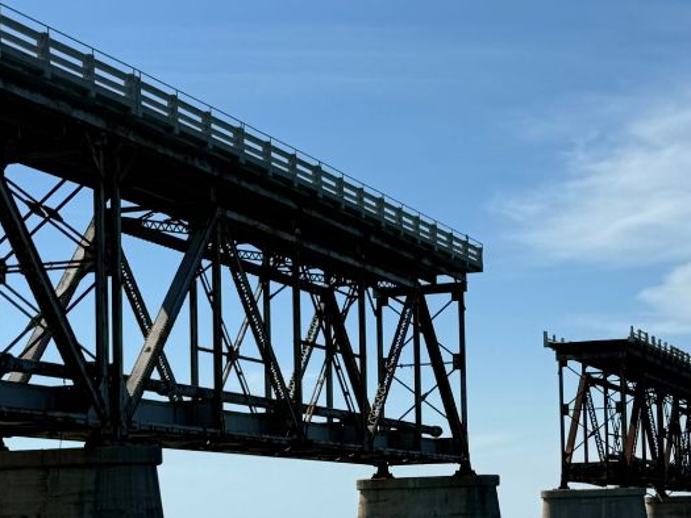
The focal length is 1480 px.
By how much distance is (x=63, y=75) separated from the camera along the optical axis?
35.7 m

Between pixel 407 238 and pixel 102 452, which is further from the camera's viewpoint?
pixel 407 238

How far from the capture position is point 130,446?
3555cm

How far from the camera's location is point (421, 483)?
5914 cm

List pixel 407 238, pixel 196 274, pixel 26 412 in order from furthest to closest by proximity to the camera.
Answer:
pixel 407 238 > pixel 196 274 > pixel 26 412

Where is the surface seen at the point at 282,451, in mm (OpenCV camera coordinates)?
(-2122, 6510, 49945)

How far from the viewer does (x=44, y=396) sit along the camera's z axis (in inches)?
1387

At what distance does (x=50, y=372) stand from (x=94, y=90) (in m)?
7.07

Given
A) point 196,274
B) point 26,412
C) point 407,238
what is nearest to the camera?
point 26,412

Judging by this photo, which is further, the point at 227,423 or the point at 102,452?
the point at 227,423

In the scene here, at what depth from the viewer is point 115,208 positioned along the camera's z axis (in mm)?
38784

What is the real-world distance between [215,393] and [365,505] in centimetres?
1813

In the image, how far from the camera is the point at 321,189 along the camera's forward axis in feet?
165

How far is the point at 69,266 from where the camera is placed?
3789 centimetres

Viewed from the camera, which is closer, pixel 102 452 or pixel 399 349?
pixel 102 452

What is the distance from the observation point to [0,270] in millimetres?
36049

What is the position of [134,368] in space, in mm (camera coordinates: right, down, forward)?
(-5554, 2909, 39375)

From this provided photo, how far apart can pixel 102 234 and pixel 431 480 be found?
83.3 ft

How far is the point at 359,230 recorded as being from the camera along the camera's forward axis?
55257mm

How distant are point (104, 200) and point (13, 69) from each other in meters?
5.36

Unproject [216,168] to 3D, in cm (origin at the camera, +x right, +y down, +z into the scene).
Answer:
(-380, -266, 4390)

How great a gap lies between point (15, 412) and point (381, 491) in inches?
1112

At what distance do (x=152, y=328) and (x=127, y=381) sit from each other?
1.71 meters
